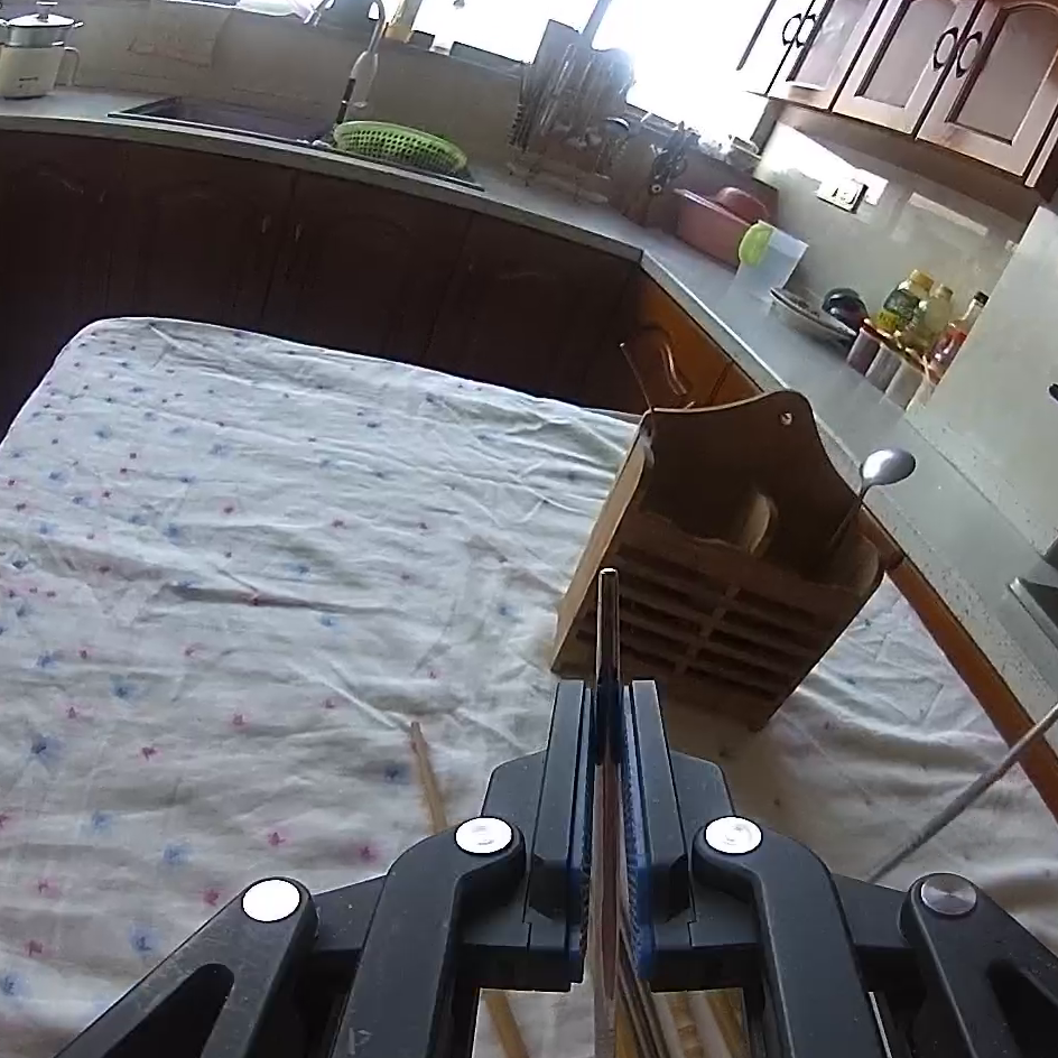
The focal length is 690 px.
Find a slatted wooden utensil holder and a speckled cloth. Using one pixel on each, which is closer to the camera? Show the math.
Slatted wooden utensil holder: at (714, 587), depth ≈ 38.5 cm
Speckled cloth: at (148, 545), depth ≈ 34.9 cm
Depths: 34.9 < 38.5
Answer: speckled cloth
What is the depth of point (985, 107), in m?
0.99
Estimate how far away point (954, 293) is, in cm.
140.2
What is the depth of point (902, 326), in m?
1.45
